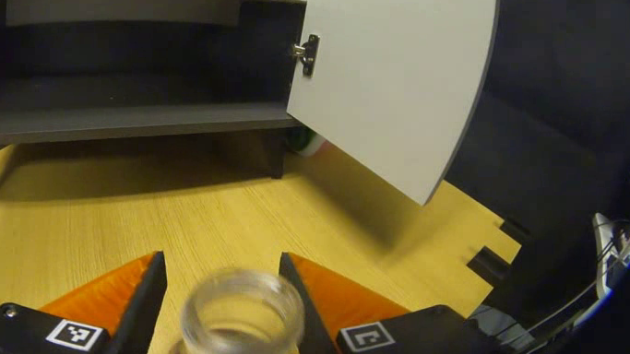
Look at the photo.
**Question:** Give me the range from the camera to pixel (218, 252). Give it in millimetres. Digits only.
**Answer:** 309

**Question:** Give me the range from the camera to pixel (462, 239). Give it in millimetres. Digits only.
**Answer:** 453

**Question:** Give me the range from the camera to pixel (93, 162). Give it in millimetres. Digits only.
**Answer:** 357

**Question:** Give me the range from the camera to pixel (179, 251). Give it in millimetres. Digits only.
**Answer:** 291

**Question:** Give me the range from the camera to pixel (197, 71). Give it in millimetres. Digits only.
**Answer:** 517

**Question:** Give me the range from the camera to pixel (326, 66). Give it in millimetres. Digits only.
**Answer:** 339

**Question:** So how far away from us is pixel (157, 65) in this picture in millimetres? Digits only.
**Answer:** 474

